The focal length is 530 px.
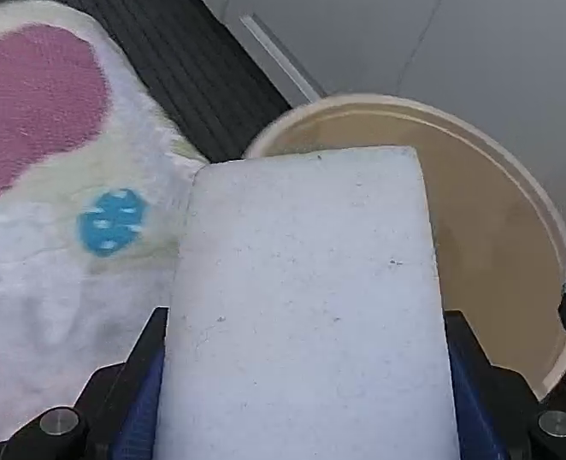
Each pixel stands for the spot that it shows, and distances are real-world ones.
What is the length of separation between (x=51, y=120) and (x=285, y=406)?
0.698ft

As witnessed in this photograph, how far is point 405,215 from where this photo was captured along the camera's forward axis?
0.111 meters

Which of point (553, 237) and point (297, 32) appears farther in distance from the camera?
point (297, 32)

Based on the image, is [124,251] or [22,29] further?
[22,29]

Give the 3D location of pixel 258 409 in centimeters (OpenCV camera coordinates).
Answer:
(-0.5, 3.3, 9.4)

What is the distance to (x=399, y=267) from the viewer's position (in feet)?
0.341

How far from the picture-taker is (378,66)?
2.353 feet

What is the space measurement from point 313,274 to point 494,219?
377 millimetres

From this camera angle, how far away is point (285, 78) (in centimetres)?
91.6

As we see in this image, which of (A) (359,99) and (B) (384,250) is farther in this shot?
(A) (359,99)

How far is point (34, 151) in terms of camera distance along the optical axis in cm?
23.5

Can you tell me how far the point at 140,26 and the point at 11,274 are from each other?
986mm

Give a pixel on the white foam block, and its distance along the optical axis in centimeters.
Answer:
(307, 348), 9.9 centimeters

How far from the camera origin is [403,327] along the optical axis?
0.317 ft

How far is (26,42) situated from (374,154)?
0.804ft

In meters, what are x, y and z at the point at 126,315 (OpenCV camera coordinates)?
(-0.063, 0.035, 0.205)

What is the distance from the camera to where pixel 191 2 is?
1125mm

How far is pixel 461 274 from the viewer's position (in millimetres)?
494
